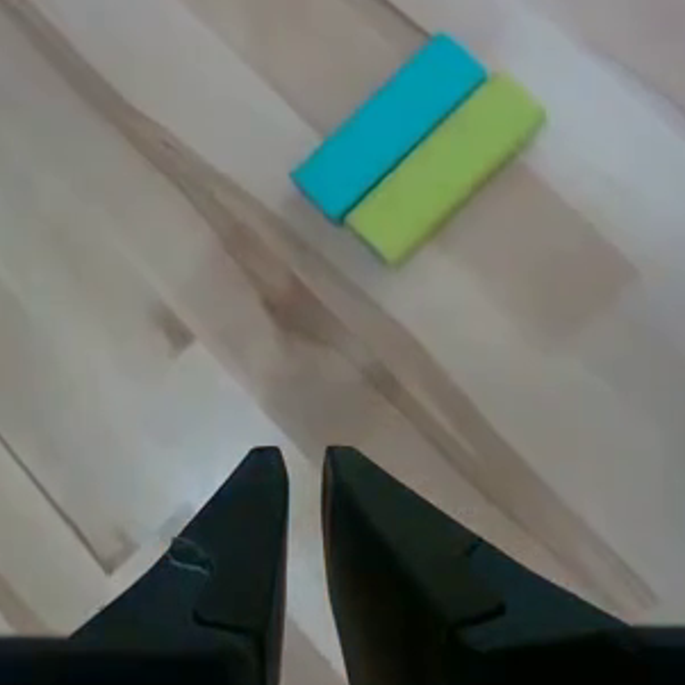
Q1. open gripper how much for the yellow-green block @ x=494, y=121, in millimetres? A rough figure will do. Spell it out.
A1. Twenty-four millimetres

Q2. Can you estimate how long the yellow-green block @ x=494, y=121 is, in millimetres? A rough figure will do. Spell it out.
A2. Seventy-six millimetres

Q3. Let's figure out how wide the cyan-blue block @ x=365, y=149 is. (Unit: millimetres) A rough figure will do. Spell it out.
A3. Twenty-four millimetres

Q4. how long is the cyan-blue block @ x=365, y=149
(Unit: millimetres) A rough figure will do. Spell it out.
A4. Seventy-six millimetres

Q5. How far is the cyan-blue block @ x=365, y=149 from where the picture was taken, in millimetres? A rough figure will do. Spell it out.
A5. Two hundred sixty-eight millimetres

